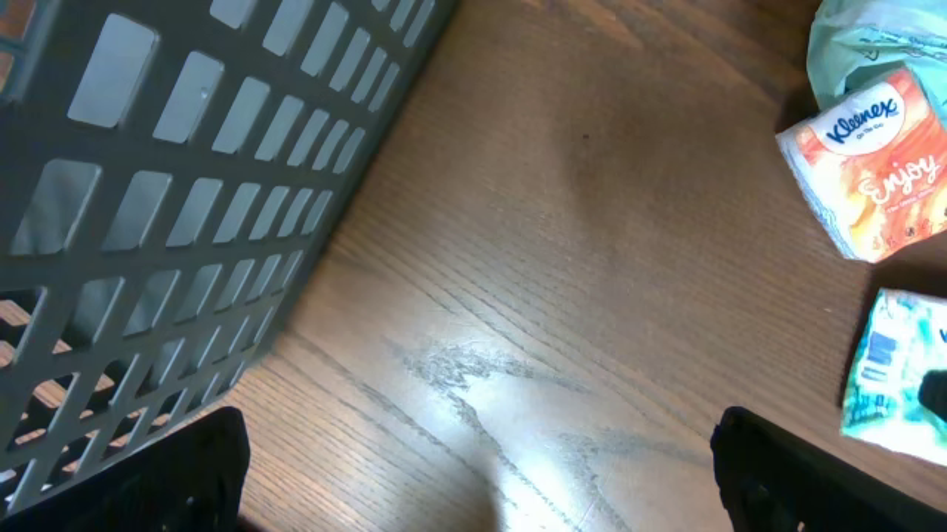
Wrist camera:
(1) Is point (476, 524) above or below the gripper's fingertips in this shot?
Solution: below
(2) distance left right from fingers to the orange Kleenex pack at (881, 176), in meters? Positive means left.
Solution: -0.179
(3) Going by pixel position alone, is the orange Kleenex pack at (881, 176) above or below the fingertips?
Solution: above
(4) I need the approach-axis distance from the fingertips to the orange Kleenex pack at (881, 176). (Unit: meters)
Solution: 0.135
